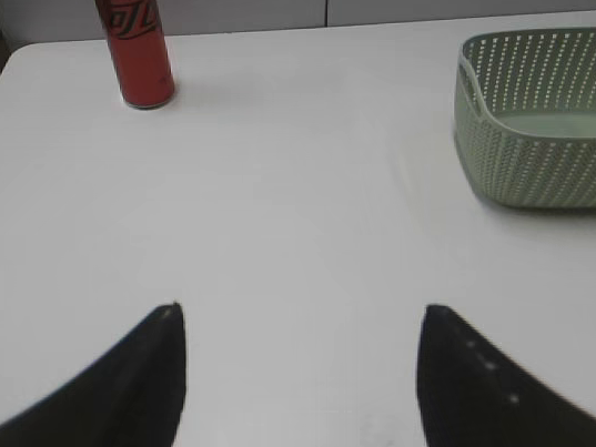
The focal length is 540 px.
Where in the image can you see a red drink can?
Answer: (133,29)
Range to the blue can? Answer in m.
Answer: not in this picture
